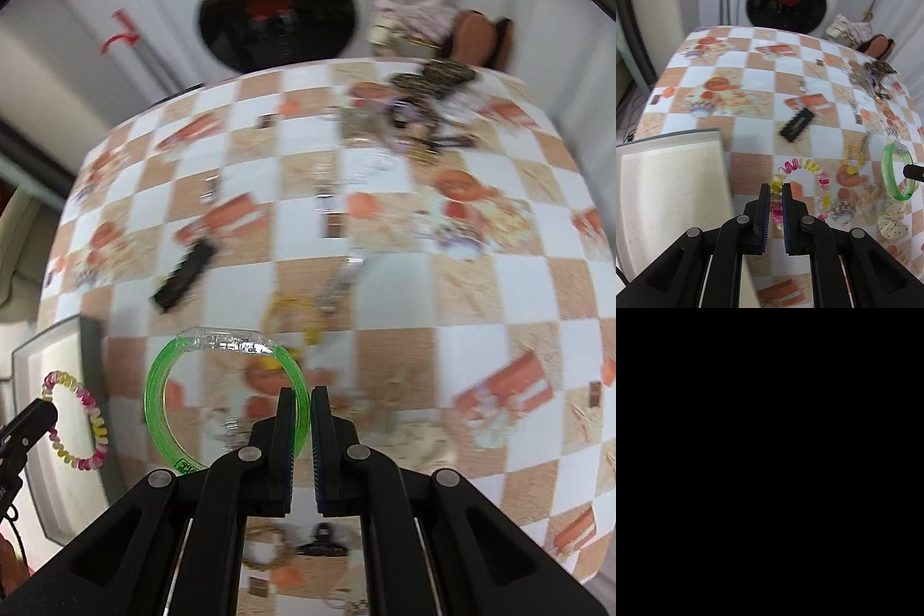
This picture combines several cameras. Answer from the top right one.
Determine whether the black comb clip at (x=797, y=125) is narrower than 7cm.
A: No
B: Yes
B
